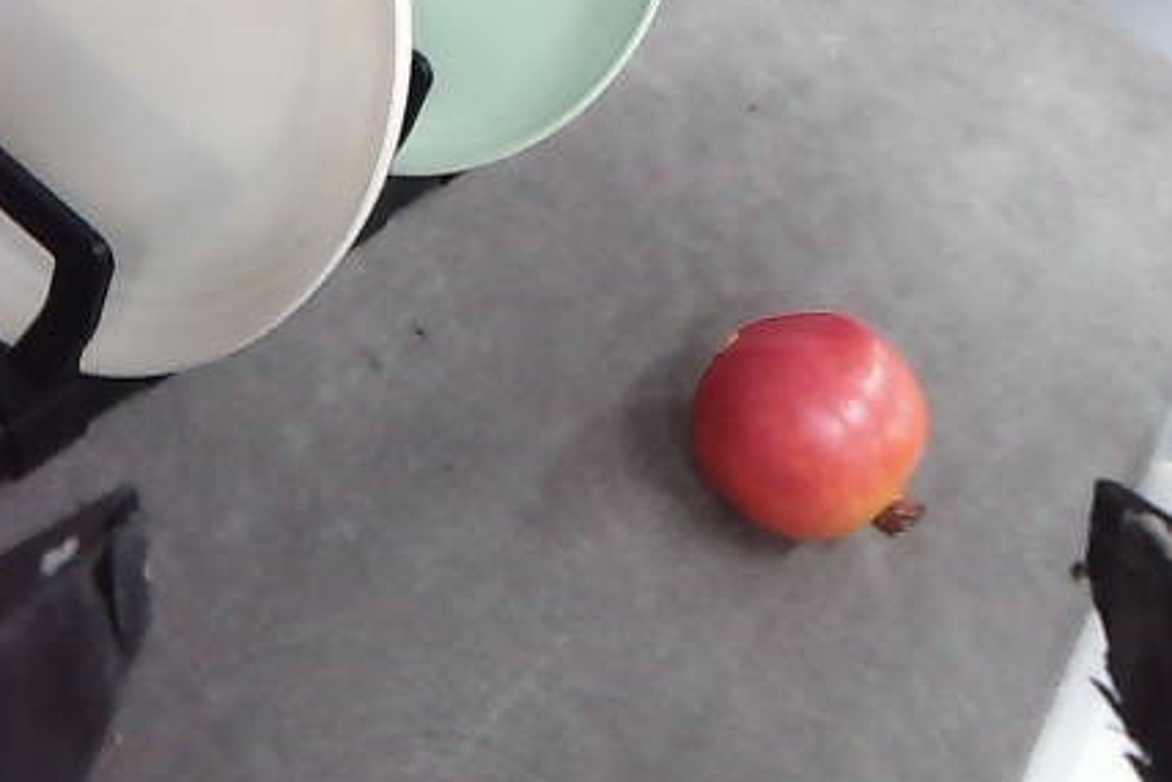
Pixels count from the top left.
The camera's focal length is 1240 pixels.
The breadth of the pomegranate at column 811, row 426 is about 8.3 centimeters.
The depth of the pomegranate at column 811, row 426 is 41.2 centimeters.
